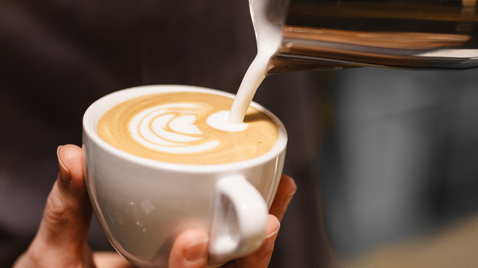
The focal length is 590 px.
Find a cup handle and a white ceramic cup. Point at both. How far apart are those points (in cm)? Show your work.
Cup handle: at (236, 220), depth ≈ 27.1 cm
White ceramic cup: at (176, 193), depth ≈ 26.4 cm
Difference in the image plane ≈ 3.0 cm
Depth difference = 27.1 − 26.4 = 0.7 cm
Distance = √(difference in the image plane² + depth difference²) = √(3.0² + 0.7²) = 3.1 cm
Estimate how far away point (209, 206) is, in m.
0.27
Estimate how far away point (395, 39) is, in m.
0.29
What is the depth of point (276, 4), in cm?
32.1
